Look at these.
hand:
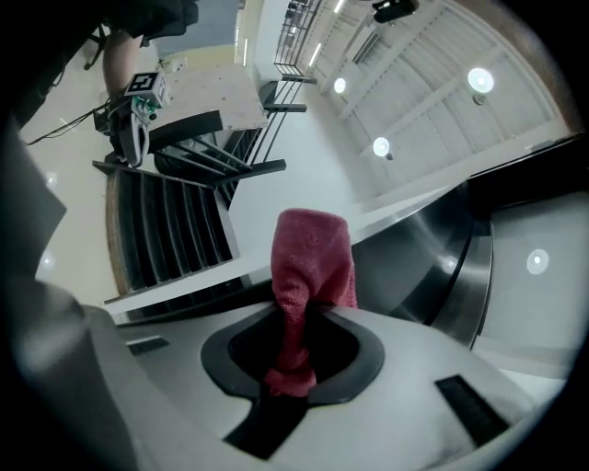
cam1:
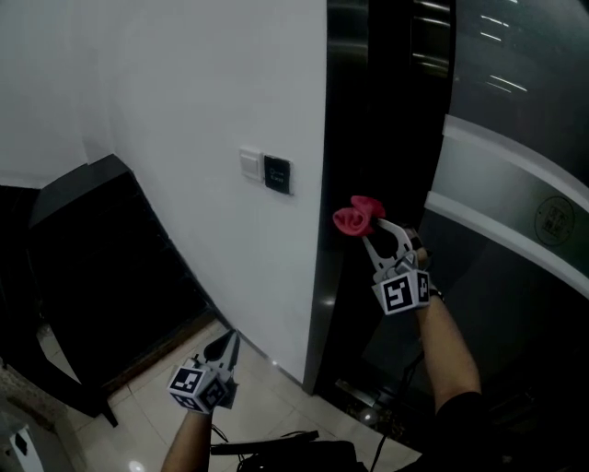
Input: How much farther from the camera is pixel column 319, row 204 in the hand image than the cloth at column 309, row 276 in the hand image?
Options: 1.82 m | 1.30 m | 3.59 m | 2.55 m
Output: 3.59 m
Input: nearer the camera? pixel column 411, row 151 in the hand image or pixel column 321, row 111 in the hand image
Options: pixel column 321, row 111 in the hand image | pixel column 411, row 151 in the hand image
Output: pixel column 411, row 151 in the hand image
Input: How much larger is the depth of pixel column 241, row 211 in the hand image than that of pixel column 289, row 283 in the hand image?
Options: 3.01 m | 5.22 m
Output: 3.01 m
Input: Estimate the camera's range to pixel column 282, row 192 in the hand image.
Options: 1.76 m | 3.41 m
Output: 3.41 m
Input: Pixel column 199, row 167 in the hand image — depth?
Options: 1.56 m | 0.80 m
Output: 1.56 m
